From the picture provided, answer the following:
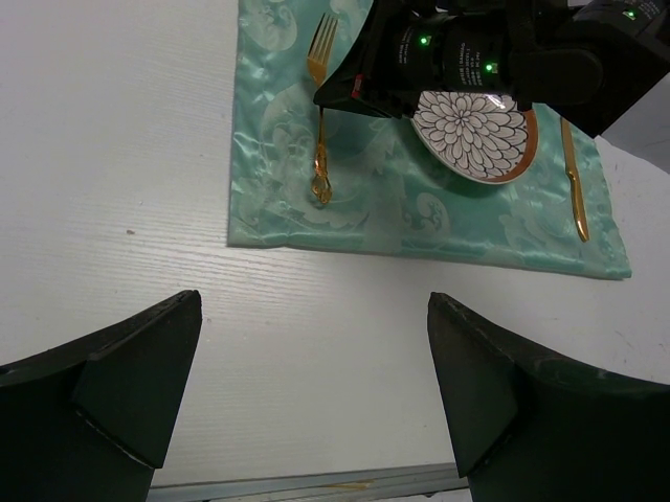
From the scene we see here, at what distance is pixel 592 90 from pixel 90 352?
11.06 inches

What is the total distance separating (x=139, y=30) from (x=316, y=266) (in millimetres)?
299

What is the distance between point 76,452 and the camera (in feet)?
0.25

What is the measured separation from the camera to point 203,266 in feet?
1.25

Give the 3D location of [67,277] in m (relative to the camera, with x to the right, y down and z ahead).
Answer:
(-0.215, 0.019, 0.338)

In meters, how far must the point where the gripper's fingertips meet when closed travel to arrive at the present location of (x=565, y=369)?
0.09

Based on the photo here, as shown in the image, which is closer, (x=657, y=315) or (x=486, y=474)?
(x=486, y=474)

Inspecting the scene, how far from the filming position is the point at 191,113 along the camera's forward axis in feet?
1.35

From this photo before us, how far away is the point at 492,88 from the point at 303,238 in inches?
8.40

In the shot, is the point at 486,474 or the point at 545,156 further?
the point at 545,156

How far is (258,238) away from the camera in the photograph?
0.40 m

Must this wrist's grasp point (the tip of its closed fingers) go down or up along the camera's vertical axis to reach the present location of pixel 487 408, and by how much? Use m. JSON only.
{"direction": "down", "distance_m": 0.018}

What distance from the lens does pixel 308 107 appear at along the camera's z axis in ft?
1.50

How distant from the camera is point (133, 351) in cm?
9.9

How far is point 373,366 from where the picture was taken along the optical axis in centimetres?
41.5

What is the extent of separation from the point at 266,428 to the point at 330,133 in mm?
310

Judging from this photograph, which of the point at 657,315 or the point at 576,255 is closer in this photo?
the point at 576,255

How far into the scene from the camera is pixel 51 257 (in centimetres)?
33.7

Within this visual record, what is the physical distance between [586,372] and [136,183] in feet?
1.26

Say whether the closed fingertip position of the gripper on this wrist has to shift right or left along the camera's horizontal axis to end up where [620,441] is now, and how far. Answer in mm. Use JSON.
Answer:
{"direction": "right", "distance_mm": 44}

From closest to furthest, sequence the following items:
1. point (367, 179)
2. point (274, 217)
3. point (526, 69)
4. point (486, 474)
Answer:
point (486, 474) < point (526, 69) < point (274, 217) < point (367, 179)

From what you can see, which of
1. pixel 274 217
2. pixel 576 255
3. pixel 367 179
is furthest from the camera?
pixel 576 255

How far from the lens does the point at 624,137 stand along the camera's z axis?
25.4 centimetres

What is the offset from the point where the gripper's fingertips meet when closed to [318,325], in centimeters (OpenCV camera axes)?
(-0.3, 5.3, 25.5)

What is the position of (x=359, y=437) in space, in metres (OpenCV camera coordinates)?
(0.031, 0.175, 0.392)

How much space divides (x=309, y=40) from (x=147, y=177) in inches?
9.95

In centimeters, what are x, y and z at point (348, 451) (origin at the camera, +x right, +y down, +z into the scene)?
(2.0, 18.5, 38.5)
